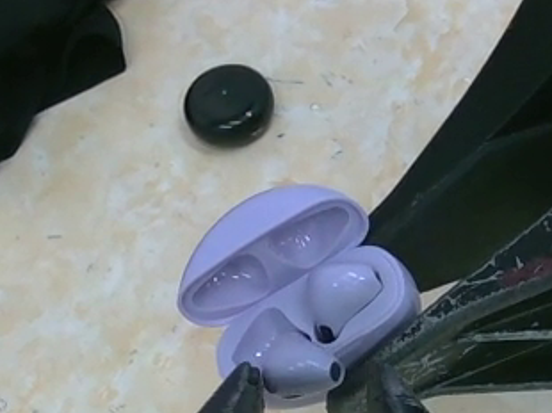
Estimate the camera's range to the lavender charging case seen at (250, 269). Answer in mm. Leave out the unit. 154
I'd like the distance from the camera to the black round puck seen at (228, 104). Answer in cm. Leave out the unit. 36.5
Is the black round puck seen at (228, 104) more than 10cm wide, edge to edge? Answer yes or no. no
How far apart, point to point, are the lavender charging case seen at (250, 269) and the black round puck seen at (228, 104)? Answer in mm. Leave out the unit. 232
